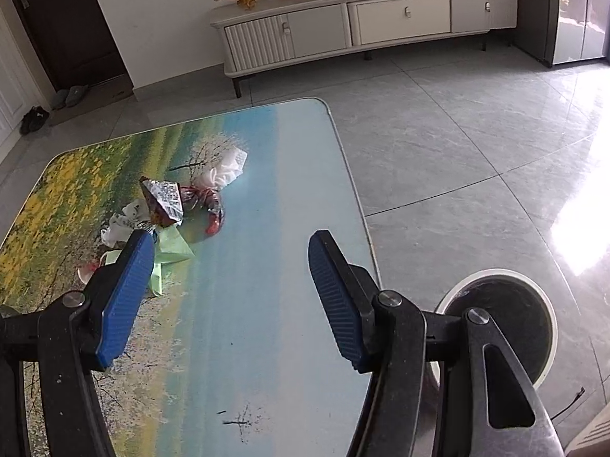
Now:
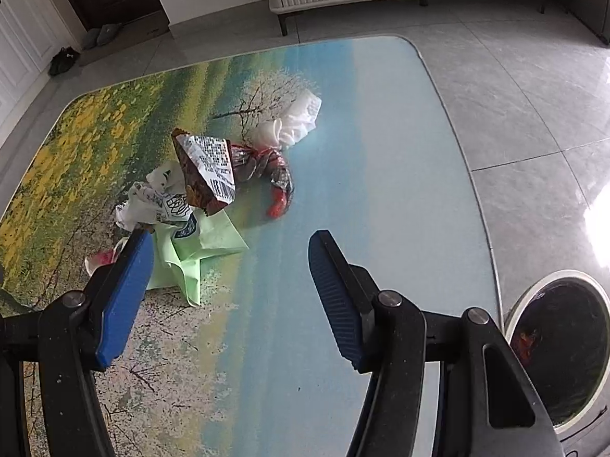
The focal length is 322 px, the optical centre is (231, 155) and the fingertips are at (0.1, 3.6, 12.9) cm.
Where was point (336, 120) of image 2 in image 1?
[258, 167]
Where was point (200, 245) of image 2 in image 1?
[160, 249]
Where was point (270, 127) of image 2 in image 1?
[208, 174]
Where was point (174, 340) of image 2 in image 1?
[144, 320]
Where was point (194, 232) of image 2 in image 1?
[156, 242]
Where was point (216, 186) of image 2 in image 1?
[169, 210]
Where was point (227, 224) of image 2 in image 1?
[178, 235]
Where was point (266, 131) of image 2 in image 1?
[206, 177]
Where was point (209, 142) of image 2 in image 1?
[165, 184]
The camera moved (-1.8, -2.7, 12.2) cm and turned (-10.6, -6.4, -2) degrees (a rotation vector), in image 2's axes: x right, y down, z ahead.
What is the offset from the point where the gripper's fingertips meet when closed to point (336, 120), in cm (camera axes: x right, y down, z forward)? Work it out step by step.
Same point in image 1: (258, 167)
Lens distortion: too large to triangulate
Depth ≈ 30.8 cm
Right of the camera ≈ 10.6 cm
Down from the camera ≈ -3.5 cm
Offset = (right, down, depth) − fingertips = (10.6, -3.5, 30.8) − (0.1, 3.6, 12.9) = (10.5, -7.1, 17.9) cm
Would closing now pinch that exact spot? no
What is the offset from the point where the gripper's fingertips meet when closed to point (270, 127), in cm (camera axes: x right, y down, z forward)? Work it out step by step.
Same point in image 1: (208, 174)
Lens distortion: small
Corrected for the turn = (208, 174) rotated by (10.6, 6.4, 2) degrees = (244, 114)
Parallax in x = 244 − 270 = -26 px
Pixels from centre = 244 − 231 = 13 px
Depth = (focal length × move right − pixels from centre × move ahead) ÷ parallax = (322 × (-1.8) − 13 × 12.2) ÷ (-26) = (-579.6 − 158.6) ÷ (-26) = -738.2 ÷ (-26) = 28.4 cm
Right of the camera = (x − centre x) × depth ÷ focal length = (270 − 231) × 28.4 ÷ 322 = 3.4 cm
Down from the camera = (y − centre y) × depth ÷ focal length = (127 − 155) × 28.4 ÷ 322 = -2.5 cm
Offset = (right, down, depth) − fingertips = (3.4, -2.5, 28.4) − (0.1, 3.6, 12.9) = (3.3, -6.1, 15.5) cm
Would closing now pinch that exact spot? no
